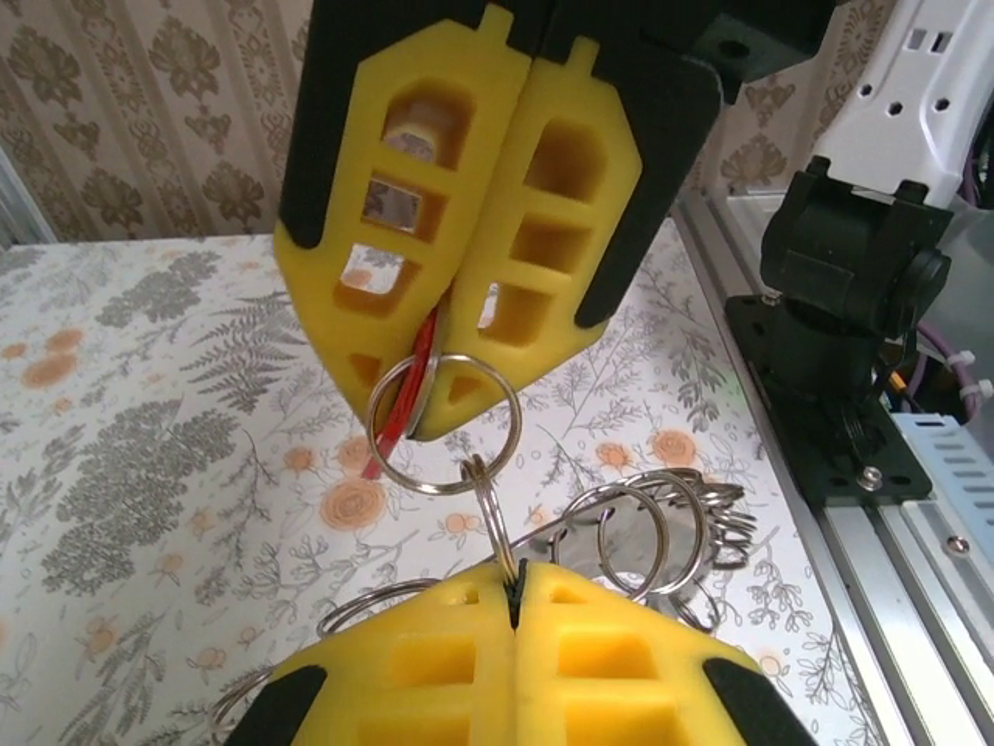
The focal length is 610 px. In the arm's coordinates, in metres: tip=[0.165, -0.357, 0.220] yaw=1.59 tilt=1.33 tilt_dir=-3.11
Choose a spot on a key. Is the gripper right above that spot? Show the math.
Key: pixel (401, 397)
Going straight down, the gripper lands: below the picture
Offset right in the picture ~ -0.016 m
Offset up in the picture ~ 0.018 m
Picture right, in the arm's axes = (cos(yaw), sin(yaw)) = (cos(1.59), sin(1.59)) = (-0.019, 1.000)
Picture up, in the arm's axes = (-sin(yaw), cos(yaw)) = (-1.000, -0.019)
Move = offset right * picture right + offset up * picture up = -0.016 * (-0.019, 1.000) + 0.018 * (-1.000, -0.019) = (-0.018, -0.016) m
Target = tip + move = (0.165, -0.357) + (-0.018, -0.016) = (0.147, -0.373) m
Length of the move = sqrt((-0.018)**2 + (-0.016)**2) = 0.024 m
Lined up (within 0.02 m)? 0.024 >= 0.02, so no
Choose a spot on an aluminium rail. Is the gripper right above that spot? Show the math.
Aluminium rail: pixel (917, 591)
Going straight down, the gripper lands: below the picture
Offset right in the picture ~ 0.191 m
Offset up in the picture ~ 0.113 m
Picture right, in the arm's axes = (cos(yaw), sin(yaw)) = (cos(1.59), sin(1.59)) = (-0.019, 1.000)
Picture up, in the arm's axes = (-sin(yaw), cos(yaw)) = (-1.000, -0.019)
Move = offset right * picture right + offset up * picture up = 0.191 * (-0.019, 1.000) + 0.113 * (-1.000, -0.019) = (-0.117, 0.189) m
Target = tip + move = (0.165, -0.357) + (-0.117, 0.189) = (0.048, -0.168) m
Length of the move = sqrt((-0.117)**2 + 0.189**2) = 0.222 m
Lined up (within 0.02 m)? 0.222 >= 0.02, so no
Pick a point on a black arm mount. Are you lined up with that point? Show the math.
Black arm mount: pixel (847, 297)
Going straight down, the gripper lands: below the picture
Offset right in the picture ~ 0.171 m
Offset up in the picture ~ 0.219 m
Picture right, in the arm's axes = (cos(yaw), sin(yaw)) = (cos(1.59), sin(1.59)) = (-0.019, 1.000)
Picture up, in the arm's axes = (-sin(yaw), cos(yaw)) = (-1.000, -0.019)
Move = offset right * picture right + offset up * picture up = 0.171 * (-0.019, 1.000) + 0.219 * (-1.000, -0.019) = (-0.222, 0.167) m
Target = tip + move = (0.165, -0.357) + (-0.222, 0.167) = (-0.057, -0.190) m
Length of the move = sqrt((-0.222)**2 + 0.167**2) = 0.278 m
Lined up (within 0.02 m)? 0.278 >= 0.02, so no
